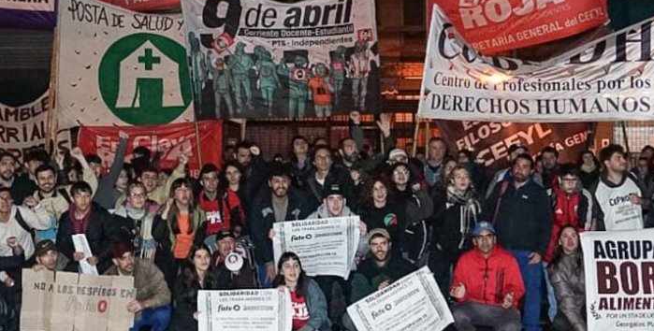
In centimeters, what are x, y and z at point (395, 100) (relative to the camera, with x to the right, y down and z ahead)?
(152, -147, 2289)

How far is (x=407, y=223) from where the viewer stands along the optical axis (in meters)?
9.57

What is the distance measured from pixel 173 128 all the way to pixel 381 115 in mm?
3011

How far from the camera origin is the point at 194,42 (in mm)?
11513

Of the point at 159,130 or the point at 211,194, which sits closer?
the point at 211,194

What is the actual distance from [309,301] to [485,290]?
1.57 m

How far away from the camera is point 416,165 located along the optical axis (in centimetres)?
1086

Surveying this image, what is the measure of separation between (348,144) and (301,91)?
0.95 m

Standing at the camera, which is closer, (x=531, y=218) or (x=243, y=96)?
(x=531, y=218)

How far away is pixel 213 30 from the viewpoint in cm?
1151

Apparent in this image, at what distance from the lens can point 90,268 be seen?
8639mm

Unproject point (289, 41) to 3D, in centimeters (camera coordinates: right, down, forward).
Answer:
(-43, -143, 1162)

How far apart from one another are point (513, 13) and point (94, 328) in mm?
6371

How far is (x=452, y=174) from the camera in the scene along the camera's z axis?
9.92 m

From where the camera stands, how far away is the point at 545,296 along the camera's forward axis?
10.0 m

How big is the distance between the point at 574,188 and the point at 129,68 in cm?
539

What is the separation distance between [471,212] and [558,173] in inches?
47.1

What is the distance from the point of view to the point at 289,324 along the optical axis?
8.49 metres

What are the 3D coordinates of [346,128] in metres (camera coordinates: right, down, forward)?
(0.43, -0.84, 22.82)

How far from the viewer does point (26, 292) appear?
27.6 feet
